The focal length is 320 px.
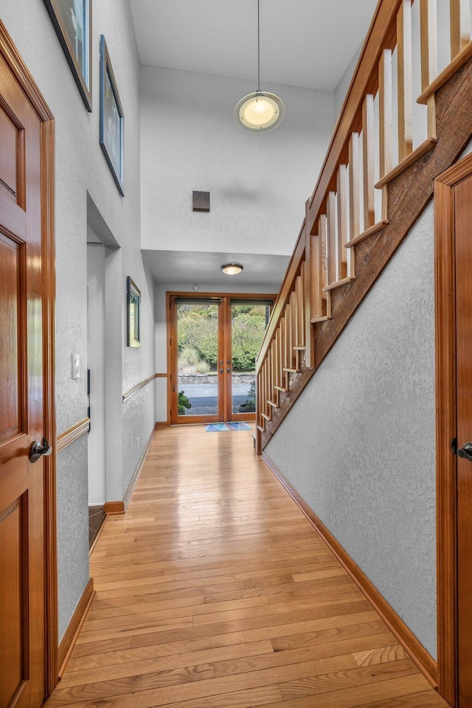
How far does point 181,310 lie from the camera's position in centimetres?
529

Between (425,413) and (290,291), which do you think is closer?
(425,413)

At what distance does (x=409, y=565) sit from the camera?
125cm

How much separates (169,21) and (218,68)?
2.27 ft

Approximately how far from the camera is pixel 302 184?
3834 millimetres

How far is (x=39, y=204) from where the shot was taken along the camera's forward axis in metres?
1.08

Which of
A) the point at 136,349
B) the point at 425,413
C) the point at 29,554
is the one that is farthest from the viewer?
the point at 136,349

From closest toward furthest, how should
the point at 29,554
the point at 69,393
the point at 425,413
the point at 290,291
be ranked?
1. the point at 29,554
2. the point at 425,413
3. the point at 69,393
4. the point at 290,291

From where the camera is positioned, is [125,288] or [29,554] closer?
[29,554]

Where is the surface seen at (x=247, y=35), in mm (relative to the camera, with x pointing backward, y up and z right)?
(-3311, 3276, 118)

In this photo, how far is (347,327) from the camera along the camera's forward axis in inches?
67.7

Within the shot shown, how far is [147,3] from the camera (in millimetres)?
2977

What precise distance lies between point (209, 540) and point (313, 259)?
6.19ft

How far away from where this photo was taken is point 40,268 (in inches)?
43.0

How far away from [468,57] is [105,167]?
6.21ft

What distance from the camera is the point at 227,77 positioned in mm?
3754

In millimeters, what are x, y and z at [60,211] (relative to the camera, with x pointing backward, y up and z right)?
(-1282, 569, -698)

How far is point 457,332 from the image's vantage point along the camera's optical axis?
1024 millimetres

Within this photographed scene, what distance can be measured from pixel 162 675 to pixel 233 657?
0.86 ft

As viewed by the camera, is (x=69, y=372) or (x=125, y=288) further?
(x=125, y=288)

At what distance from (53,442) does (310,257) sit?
5.76 feet

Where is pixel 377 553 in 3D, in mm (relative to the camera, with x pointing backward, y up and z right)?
(-1454, -902, 639)

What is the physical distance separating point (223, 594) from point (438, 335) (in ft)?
4.93
